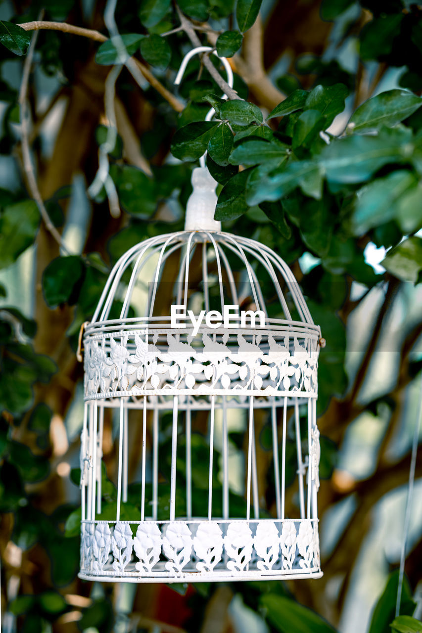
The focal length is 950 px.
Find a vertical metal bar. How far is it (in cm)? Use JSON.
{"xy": [210, 461], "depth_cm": 55.7}
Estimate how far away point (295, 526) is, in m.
0.574
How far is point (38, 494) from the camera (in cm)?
90.7
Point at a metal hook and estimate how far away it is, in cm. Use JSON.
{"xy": [227, 72], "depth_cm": 64.3}
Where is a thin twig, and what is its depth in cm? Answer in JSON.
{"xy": [27, 154], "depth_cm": 76.1}
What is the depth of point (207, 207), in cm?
61.3
